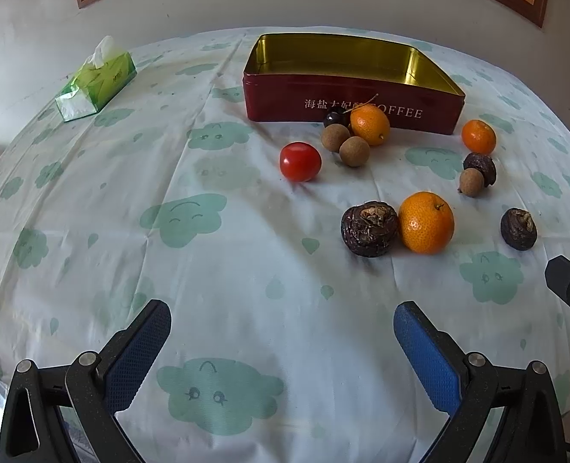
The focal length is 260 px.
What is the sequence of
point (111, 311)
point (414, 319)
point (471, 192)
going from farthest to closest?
point (471, 192), point (111, 311), point (414, 319)

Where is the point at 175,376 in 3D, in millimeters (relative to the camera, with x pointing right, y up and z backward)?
(-60, -81, -122)

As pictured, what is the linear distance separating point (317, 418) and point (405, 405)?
49 mm

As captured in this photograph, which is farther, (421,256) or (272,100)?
(272,100)

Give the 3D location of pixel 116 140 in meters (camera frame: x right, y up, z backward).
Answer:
(-0.197, 0.105, -0.249)

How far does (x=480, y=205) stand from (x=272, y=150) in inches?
7.58

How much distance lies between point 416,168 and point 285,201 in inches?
4.81

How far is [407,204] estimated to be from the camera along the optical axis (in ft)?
0.504

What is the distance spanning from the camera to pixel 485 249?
0.162m

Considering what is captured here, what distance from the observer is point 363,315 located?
0.141 metres

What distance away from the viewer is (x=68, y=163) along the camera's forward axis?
9.26 inches

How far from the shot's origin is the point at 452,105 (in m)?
0.210

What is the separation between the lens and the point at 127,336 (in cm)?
7.5

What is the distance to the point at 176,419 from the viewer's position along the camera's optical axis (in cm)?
10.8

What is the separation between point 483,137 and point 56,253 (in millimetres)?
426

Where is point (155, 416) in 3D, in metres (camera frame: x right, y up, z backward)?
(-0.072, -0.104, -0.107)

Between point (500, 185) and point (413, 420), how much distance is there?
0.756 feet

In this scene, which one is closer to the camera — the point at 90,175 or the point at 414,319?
the point at 414,319

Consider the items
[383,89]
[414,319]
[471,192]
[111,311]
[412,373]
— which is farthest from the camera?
[383,89]

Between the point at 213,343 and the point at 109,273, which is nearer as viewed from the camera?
the point at 213,343

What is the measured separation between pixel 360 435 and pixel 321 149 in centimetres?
21.2

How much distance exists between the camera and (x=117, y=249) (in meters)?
0.169

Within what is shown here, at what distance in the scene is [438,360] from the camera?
0.224ft
